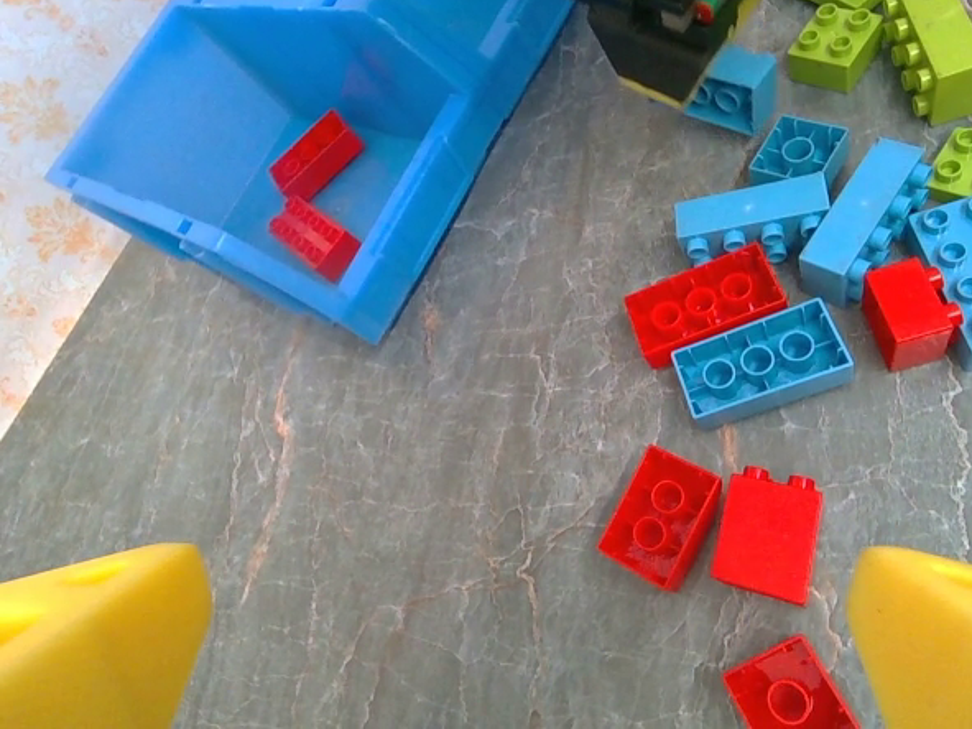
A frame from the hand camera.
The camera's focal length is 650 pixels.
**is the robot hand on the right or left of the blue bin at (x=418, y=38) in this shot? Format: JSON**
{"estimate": "right"}

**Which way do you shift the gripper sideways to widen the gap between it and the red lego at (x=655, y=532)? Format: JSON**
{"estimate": "left"}

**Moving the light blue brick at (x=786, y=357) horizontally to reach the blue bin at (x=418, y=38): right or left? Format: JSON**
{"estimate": "left"}

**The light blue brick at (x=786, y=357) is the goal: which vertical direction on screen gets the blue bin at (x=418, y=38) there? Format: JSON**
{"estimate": "down"}

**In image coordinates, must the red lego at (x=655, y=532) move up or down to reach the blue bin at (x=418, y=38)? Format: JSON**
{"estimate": "up"}

